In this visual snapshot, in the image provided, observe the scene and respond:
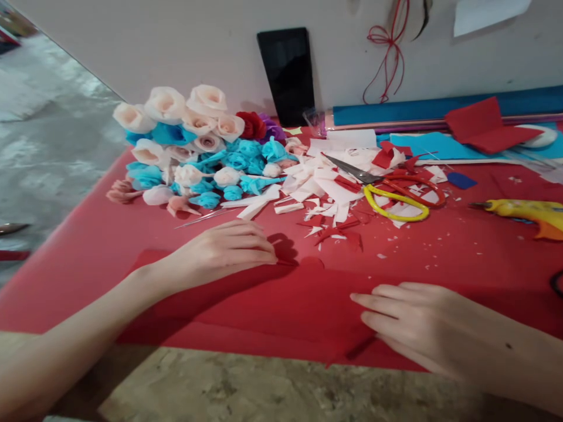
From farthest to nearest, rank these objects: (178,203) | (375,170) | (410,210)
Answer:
(178,203), (375,170), (410,210)

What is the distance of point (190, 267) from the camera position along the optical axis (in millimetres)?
176

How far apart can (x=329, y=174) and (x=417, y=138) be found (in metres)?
0.18

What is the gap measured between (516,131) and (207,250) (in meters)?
0.47

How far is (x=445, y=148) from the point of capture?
259 millimetres

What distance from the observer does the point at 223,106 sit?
0.28 metres

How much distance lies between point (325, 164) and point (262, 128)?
140 mm

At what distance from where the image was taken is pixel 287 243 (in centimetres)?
24.9

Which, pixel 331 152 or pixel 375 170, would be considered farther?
pixel 331 152

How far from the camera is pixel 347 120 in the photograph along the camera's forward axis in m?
0.33

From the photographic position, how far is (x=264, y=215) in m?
0.29

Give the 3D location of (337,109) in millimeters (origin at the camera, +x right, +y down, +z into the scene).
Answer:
(114, -273, 361)

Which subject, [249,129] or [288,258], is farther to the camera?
[249,129]

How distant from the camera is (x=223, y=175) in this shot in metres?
0.29

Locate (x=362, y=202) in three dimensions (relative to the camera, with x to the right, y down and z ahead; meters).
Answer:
(0.120, -0.017, 0.254)

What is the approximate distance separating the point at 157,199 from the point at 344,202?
0.29m

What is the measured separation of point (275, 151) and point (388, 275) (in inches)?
10.58

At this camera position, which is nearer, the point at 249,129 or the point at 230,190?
the point at 230,190

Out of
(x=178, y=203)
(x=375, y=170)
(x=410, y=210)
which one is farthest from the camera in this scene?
(x=178, y=203)

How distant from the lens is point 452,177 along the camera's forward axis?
240 mm

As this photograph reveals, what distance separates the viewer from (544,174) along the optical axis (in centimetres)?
20.7

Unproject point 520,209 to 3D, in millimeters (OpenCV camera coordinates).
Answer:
(290, -2, 178)

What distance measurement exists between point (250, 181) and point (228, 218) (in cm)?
8.1
